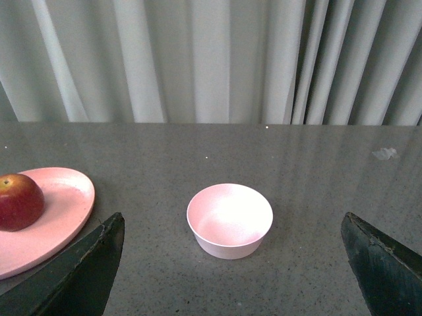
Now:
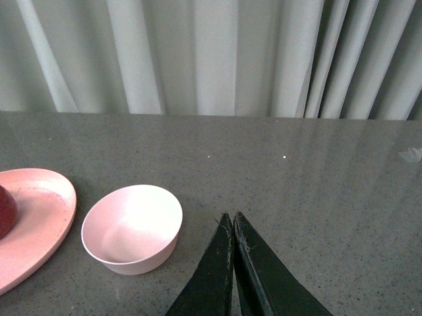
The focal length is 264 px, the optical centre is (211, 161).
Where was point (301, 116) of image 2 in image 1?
[288, 123]
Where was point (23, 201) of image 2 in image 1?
[47, 194]
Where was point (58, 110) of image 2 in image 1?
[70, 120]
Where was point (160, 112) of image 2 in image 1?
[163, 120]
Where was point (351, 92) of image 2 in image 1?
[332, 101]
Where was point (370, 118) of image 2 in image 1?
[349, 123]
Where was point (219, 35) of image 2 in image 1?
[214, 53]
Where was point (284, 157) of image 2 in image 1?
[272, 157]
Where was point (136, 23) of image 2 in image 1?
[142, 43]
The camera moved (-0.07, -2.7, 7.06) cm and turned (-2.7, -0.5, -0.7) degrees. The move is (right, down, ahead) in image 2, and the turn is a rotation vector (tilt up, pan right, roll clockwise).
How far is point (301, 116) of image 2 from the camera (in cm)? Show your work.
Same point in image 1: (288, 123)
Lens distortion: small
Corrected for the turn = (288, 123) rotated by (2.7, 0.5, 0.7) degrees = (292, 111)
Shift in x = 292 - 301 = -9 px, too small to triangulate
Estimated depth ≈ 63.2 cm
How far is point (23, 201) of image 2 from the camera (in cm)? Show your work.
Same point in image 1: (47, 194)
Lens distortion: small
Corrected for the turn = (47, 194) rotated by (2.7, 0.5, 0.7) degrees = (51, 179)
Shift in x = 51 - 23 = 28 px
Pixels from centre = 51 - 211 = -160 px
Depth = (focal length * move right - pixels from centre * move ahead) / shift = (264 * (-0.07) - (-160) * 7.06) / 28 = (-18.48 - (-1129.6)) / 28 = 1111.12 / 28 = 39.7 cm
